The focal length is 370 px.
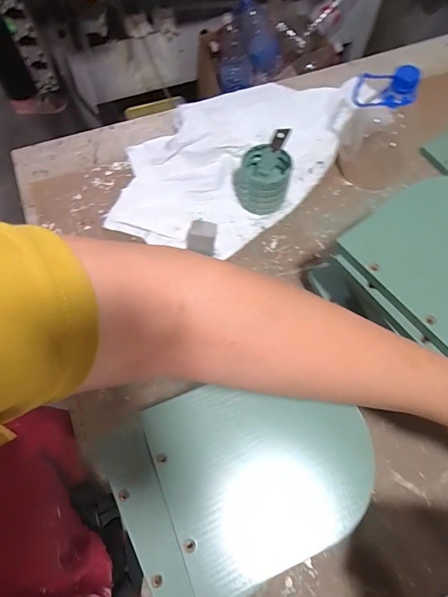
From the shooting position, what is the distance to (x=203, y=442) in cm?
30.1

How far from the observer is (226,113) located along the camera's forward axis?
0.575 meters

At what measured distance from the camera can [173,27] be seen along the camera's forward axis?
1252mm

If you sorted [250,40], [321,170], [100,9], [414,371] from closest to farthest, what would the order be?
[414,371]
[321,170]
[100,9]
[250,40]

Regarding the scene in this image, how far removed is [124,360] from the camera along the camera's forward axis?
0.564ft

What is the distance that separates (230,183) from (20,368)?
0.426m

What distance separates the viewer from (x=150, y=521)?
0.934 feet

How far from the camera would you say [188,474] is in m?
0.292

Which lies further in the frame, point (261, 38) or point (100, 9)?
point (261, 38)

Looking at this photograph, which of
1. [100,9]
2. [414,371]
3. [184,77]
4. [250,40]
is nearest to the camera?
[414,371]

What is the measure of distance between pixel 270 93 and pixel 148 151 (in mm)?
228

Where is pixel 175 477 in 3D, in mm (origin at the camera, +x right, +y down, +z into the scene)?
(-38, 142, 290)

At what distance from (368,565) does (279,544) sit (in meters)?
0.129

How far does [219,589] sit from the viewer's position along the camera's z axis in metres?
0.261

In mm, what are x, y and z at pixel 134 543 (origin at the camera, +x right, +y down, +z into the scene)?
(-69, 190, 284)

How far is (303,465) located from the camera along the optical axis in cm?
29.3

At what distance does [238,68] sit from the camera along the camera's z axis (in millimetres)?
1271

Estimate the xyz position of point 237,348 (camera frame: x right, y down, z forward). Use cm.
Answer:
(0.7, 2.6, 18.8)

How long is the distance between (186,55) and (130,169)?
109.4cm

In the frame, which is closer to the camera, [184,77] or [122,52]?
[122,52]

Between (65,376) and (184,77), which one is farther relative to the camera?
(184,77)

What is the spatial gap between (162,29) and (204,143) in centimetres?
104.4

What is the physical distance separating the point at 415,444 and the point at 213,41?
1.386 metres
